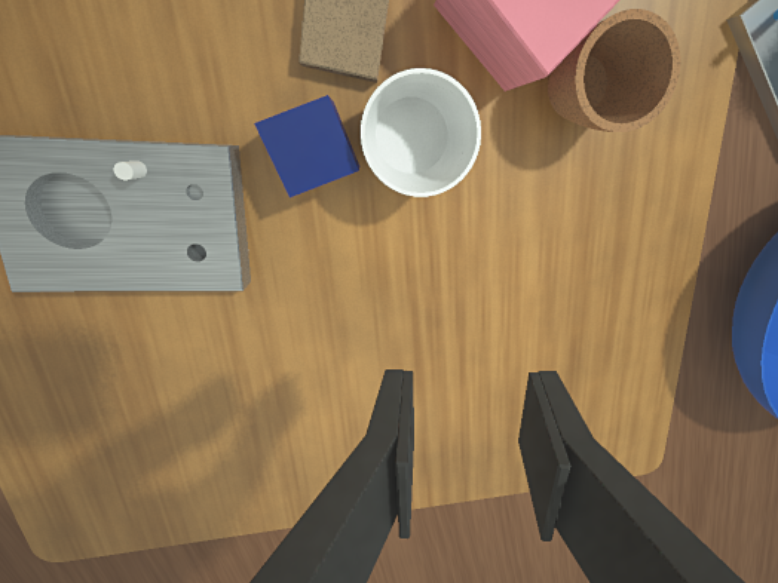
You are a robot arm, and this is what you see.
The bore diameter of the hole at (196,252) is 0.9 cm.
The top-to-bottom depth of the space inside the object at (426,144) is 3.7 cm.
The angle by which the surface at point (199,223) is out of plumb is 90°.
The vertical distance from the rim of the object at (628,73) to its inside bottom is 3.8 cm.
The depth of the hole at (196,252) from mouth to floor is 1.0 cm.
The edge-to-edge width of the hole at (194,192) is 0.7 cm.
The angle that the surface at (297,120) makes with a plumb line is 90°.
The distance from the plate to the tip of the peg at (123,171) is 1.1 cm.
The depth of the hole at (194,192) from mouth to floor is 0.4 cm.
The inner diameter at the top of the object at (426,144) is 4.5 cm.
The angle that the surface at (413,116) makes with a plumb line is 90°.
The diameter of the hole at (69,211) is 3.4 cm.
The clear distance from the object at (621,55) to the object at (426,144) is 4.2 cm.
